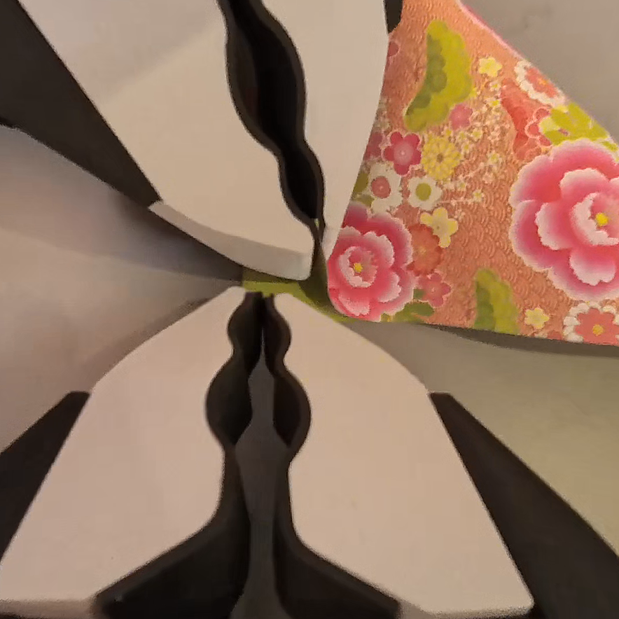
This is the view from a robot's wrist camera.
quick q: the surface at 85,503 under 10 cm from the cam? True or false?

True.

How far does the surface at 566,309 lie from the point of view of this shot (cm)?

13.3 cm.

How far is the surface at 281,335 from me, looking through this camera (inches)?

4.4 in.

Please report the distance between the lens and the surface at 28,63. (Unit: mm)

80 mm.

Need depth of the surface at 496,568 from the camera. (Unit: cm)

6.7 cm.

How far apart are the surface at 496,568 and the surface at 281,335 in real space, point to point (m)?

0.058 m.

